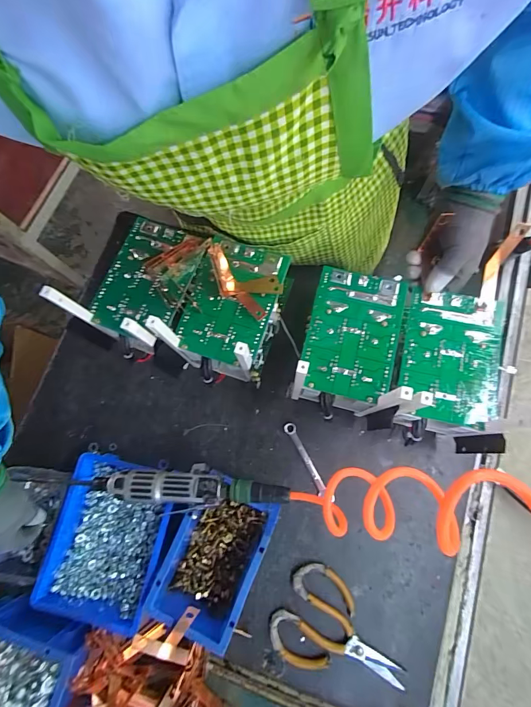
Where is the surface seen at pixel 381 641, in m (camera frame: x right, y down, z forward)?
(0.156, 0.390, 0.469)

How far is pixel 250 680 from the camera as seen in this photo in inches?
18.24

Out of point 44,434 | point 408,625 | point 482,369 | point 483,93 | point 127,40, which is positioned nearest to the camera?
point 127,40

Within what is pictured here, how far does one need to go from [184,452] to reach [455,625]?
1.474 ft

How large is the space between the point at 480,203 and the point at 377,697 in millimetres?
632

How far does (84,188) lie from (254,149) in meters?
1.625

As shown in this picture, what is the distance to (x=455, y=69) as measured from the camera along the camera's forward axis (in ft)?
0.672

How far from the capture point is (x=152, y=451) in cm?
54.8

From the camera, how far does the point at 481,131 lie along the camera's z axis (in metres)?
0.364

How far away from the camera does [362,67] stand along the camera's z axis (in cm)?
18.7

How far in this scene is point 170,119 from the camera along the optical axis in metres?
0.189

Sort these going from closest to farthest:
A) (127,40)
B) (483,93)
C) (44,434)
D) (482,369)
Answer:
(127,40)
(483,93)
(482,369)
(44,434)

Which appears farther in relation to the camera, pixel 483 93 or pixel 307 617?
pixel 307 617

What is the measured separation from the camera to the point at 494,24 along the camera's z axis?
182mm

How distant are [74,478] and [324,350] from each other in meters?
0.381

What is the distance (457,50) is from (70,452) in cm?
63.3

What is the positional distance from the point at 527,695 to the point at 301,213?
690mm

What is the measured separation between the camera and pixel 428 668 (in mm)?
463

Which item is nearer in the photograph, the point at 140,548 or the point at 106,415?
the point at 140,548

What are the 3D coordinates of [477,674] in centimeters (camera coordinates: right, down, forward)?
(28.2, 42.5, 46.1)

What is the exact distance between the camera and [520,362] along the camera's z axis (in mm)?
558

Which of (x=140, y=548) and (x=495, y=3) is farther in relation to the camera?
(x=140, y=548)

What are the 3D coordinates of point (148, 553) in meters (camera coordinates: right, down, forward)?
(-0.162, 0.277, 0.480)
